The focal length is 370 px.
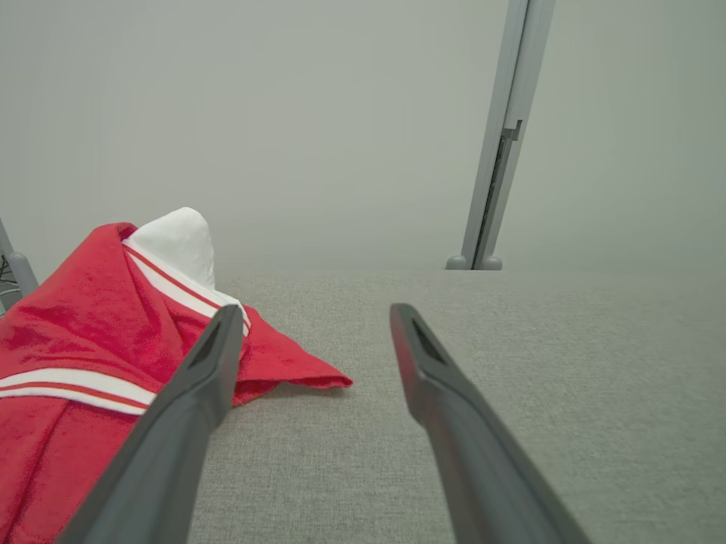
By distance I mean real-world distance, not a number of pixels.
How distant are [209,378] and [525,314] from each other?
0.34 m

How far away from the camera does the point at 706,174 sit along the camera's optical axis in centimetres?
75.0

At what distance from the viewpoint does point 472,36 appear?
625 mm

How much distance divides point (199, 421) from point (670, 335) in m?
0.41

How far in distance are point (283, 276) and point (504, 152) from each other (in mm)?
510

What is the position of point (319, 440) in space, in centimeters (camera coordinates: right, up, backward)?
(-2.7, -10.5, -22.4)

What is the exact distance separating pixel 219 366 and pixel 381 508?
15.7cm

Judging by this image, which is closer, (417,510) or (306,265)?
(417,510)

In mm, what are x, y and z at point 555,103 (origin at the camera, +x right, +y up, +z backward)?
(331, 292, -678)

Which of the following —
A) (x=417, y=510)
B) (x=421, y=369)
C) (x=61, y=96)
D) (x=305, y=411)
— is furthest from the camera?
(x=61, y=96)

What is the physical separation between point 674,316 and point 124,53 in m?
0.84

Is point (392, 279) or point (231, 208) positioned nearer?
point (392, 279)

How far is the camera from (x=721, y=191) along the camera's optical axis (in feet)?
2.51

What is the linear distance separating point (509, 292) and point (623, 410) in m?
0.17

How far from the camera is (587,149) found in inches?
28.22

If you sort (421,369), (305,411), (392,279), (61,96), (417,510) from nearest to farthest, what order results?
1. (421,369)
2. (417,510)
3. (305,411)
4. (392,279)
5. (61,96)

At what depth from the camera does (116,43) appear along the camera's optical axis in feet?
1.90

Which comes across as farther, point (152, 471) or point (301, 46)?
point (301, 46)

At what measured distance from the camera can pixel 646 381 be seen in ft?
0.94

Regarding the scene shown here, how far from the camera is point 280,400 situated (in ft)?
0.82

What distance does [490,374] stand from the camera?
0.28m

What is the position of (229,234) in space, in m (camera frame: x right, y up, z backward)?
(-0.274, 0.077, -0.744)

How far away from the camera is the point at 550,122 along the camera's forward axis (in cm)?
69.1
